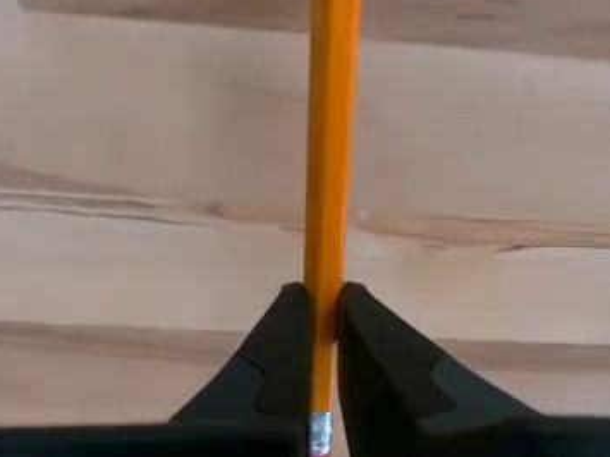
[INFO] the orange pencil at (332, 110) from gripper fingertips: 0.040 m.
